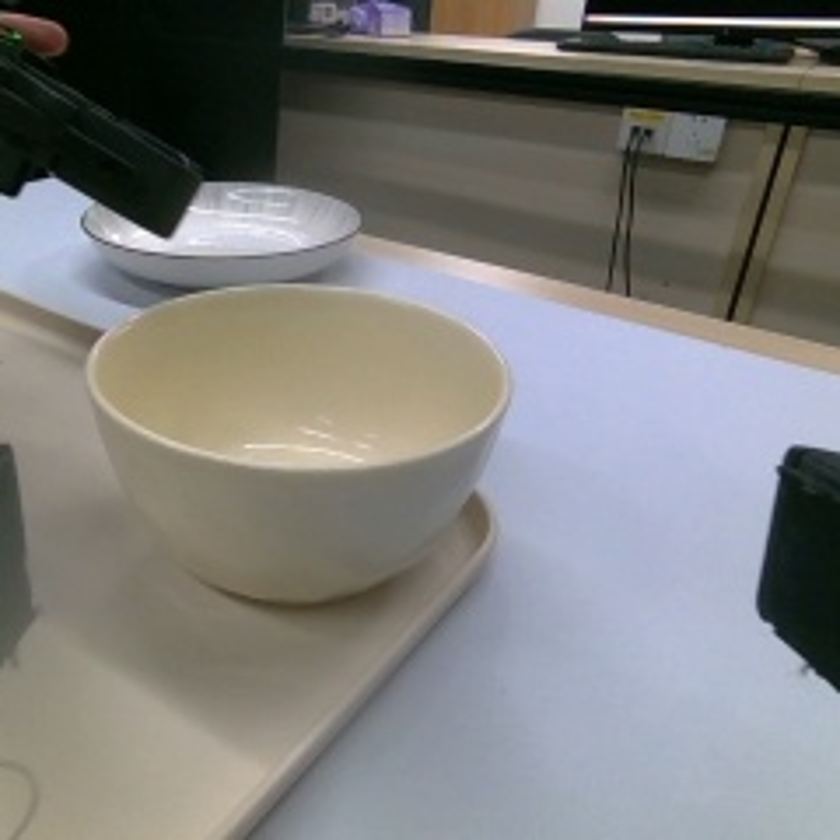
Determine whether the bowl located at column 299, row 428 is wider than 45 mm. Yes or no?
Yes.

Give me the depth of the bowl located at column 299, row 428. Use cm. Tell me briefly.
The bowl located at column 299, row 428 sits 29.4 cm from the camera.

